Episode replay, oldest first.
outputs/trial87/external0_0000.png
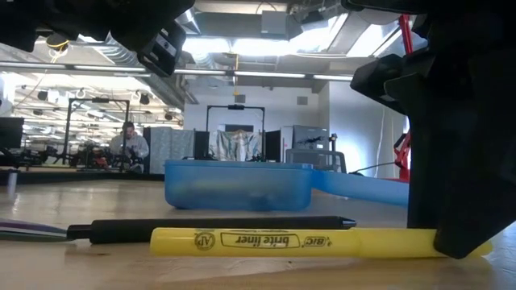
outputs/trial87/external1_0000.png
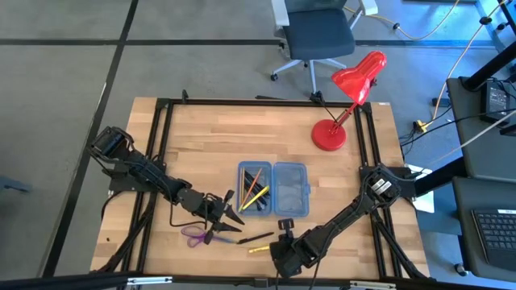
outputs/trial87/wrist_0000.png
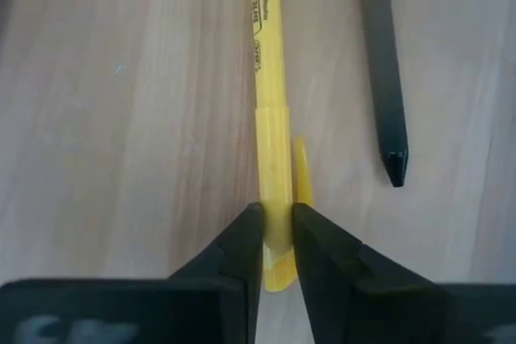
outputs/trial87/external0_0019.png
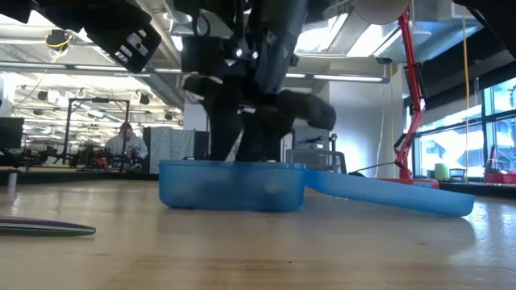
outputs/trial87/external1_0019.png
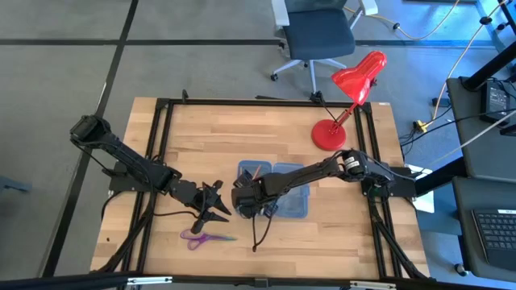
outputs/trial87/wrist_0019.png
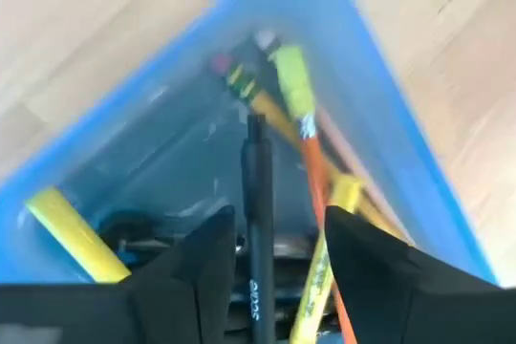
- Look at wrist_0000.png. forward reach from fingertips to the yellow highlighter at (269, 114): 6mm
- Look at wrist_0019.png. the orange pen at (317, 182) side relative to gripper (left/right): right
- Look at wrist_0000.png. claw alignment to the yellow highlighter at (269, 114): left 2mm and up 38mm
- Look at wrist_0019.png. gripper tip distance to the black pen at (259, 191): 14mm
